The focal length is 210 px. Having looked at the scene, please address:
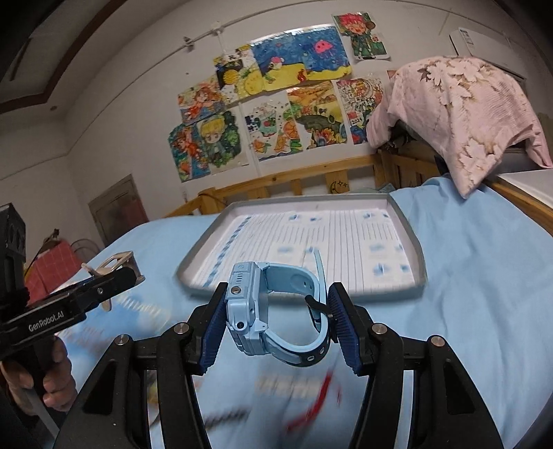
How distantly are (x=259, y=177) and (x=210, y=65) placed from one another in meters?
0.806

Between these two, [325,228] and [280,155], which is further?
[280,155]

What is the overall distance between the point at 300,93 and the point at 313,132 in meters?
0.236

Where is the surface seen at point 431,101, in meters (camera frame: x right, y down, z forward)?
(0.365, -0.315, 0.334)

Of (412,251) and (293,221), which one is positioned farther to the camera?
(293,221)

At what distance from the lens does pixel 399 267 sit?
0.856 ft

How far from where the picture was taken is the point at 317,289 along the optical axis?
11.7 cm

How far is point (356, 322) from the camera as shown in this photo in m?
0.077

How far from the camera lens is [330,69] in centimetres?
87.3

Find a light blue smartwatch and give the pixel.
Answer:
[273,311]

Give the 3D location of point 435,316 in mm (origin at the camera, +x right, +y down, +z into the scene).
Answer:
(163, 86, 164)

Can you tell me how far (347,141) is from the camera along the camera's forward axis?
1034mm

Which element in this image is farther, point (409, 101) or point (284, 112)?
point (284, 112)

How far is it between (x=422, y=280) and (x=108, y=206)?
7.443 ft

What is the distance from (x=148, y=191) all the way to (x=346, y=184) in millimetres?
1398

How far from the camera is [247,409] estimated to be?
0.461ft

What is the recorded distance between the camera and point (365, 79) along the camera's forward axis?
0.861m

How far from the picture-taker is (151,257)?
0.380 m
